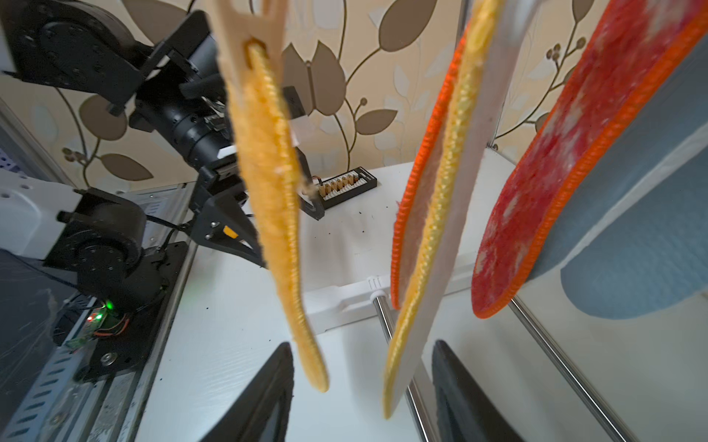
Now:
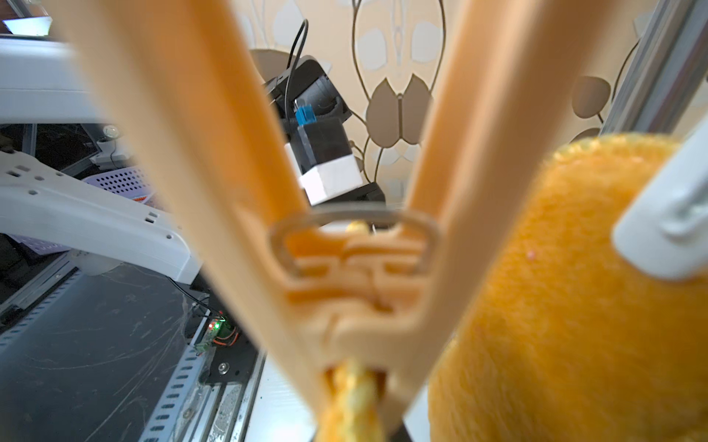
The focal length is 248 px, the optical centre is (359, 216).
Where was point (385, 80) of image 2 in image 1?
[290, 44]
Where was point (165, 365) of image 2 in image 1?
[23, 375]
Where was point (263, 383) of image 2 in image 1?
[164, 364]
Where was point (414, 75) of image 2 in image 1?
[320, 42]
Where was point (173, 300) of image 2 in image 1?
[34, 303]
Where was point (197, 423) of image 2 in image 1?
[73, 425]
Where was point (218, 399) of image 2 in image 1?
[102, 394]
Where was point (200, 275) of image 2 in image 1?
[61, 246]
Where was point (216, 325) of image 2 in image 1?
[98, 316]
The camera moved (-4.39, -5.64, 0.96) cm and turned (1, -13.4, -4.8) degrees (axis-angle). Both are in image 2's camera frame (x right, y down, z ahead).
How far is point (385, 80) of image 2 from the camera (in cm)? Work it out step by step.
In image 1: (290, 44)
Lens distortion: small, but non-square pixels can throw off triangulation
Depth by eye: about 50.7 cm
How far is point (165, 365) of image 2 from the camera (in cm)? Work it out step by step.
In image 1: (23, 375)
Lens distortion: small, but non-square pixels can throw off triangulation
Depth by eye: about 37.0 cm
